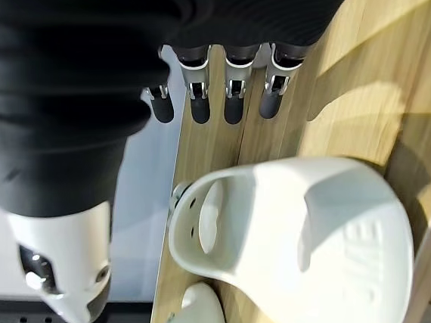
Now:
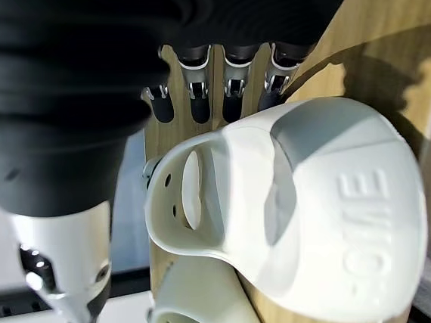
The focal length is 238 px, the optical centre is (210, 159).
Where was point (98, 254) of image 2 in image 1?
on the gripper
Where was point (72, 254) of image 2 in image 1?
on the gripper
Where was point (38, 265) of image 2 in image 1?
on the gripper
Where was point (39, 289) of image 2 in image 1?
on the gripper
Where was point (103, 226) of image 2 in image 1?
on the gripper
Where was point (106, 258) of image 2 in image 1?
on the gripper
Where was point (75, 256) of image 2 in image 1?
on the gripper
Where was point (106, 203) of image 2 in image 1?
on the gripper
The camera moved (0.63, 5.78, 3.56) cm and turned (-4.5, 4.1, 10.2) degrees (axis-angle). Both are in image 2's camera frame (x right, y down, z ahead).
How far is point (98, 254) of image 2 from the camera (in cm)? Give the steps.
Same point in image 1: it moves with the camera, so can't triangulate
Estimated depth ≈ 7.1 cm
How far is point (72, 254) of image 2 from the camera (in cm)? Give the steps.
Same point in image 1: it moves with the camera, so can't triangulate
Estimated depth ≈ 6.6 cm
